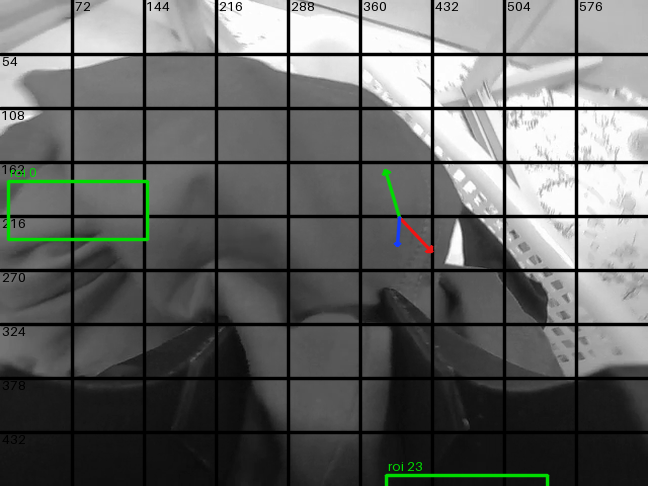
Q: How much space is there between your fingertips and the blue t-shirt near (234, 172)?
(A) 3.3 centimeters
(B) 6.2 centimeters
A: B
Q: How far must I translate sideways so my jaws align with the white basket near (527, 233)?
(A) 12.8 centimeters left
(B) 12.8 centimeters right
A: B
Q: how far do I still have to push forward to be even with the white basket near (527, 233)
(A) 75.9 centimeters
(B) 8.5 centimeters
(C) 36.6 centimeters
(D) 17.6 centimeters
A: B
